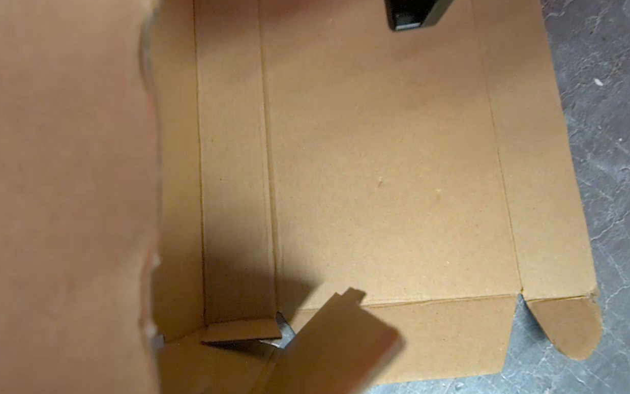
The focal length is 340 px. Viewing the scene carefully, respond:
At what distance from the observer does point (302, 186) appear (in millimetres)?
196

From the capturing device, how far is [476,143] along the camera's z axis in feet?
0.705

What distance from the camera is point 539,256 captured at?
0.670 feet

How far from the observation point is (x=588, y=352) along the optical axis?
0.211 meters

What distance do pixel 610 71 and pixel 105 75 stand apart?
1.088 feet

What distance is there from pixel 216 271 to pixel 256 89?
0.105 meters

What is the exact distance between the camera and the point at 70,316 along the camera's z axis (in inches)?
1.77

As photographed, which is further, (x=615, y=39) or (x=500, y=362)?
(x=615, y=39)

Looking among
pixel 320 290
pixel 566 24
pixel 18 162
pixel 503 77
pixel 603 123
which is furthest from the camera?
pixel 566 24

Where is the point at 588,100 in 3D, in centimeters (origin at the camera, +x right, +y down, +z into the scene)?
(17.8, -5.9, 27.0)

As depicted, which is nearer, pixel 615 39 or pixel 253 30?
pixel 253 30

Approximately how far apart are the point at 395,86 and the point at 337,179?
0.210 ft

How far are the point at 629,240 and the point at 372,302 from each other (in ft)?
0.555

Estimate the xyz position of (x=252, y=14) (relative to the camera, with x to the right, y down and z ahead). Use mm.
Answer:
(-42, -108, 224)

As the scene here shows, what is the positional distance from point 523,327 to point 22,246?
23.8 cm

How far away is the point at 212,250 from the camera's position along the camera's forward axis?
18.1 cm

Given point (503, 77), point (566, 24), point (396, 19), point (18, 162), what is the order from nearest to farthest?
point (18, 162) → point (396, 19) → point (503, 77) → point (566, 24)

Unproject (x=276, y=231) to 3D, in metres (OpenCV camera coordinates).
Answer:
(-0.022, 0.018, 0.188)

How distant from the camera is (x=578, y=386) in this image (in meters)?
0.206

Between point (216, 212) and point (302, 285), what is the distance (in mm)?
60

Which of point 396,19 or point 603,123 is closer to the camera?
point 396,19

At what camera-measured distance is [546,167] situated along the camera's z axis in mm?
217

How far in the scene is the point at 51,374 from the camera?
0.043 metres
